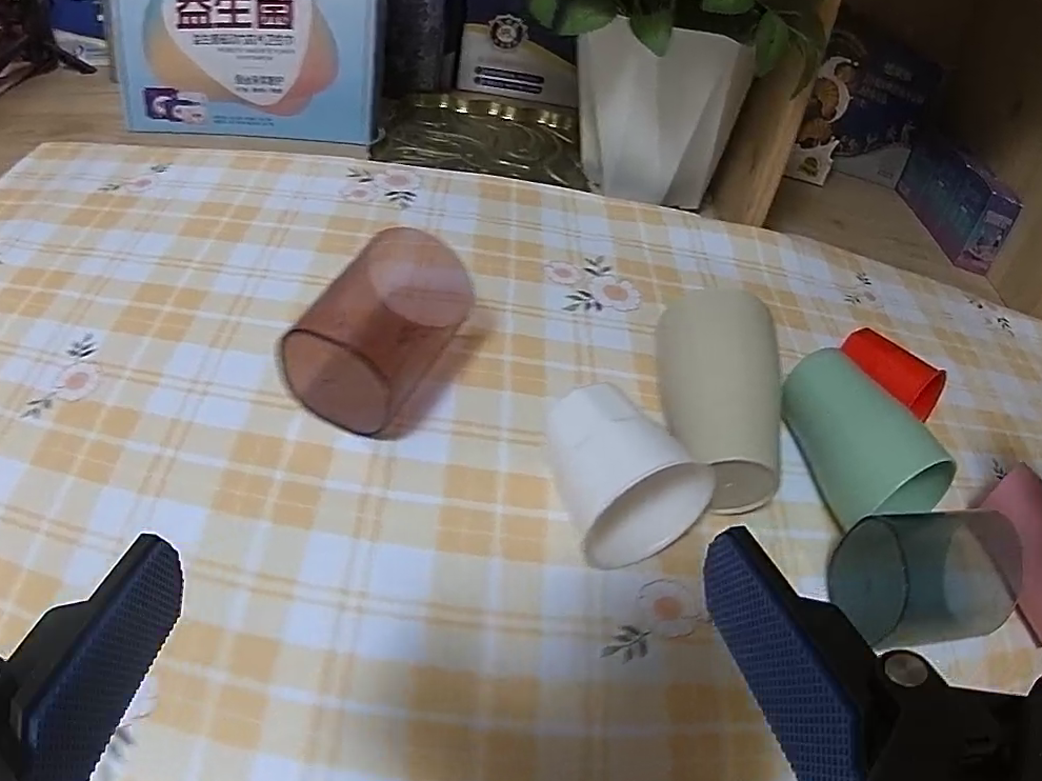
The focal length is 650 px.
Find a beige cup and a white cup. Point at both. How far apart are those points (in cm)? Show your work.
Beige cup: pixel (723, 398), depth ≈ 29.4 cm
White cup: pixel (628, 477), depth ≈ 24.9 cm
Gap across the image ≈ 6.8 cm
Depth gap = 29.4 - 24.9 = 4.5 cm
Straight-line distance = √(gap across the image² + depth gap²) = √(6.8² + 4.5²) = 8.2 cm
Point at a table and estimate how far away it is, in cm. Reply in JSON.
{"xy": [339, 703], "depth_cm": 22.5}
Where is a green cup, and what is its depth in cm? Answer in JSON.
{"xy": [865, 440], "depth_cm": 27.9}
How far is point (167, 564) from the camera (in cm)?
10.1
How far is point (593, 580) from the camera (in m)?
0.277
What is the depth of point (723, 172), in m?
0.573
